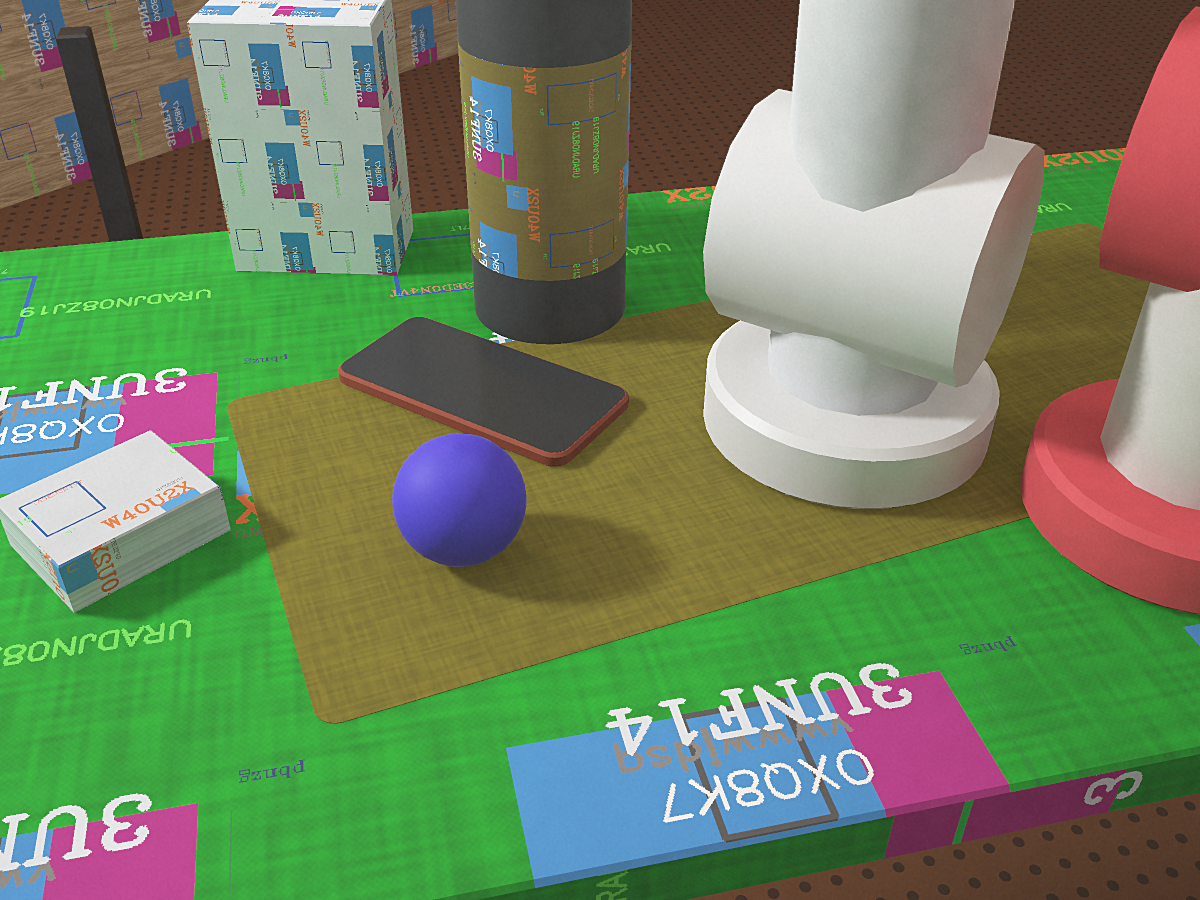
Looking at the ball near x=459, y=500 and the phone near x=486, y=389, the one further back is the phone.
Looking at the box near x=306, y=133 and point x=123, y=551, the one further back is the box near x=306, y=133.
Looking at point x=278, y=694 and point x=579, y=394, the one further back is point x=579, y=394.
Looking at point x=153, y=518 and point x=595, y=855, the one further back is point x=153, y=518.
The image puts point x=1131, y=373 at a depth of 20 inches.
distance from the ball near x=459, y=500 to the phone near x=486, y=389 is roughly 6 inches
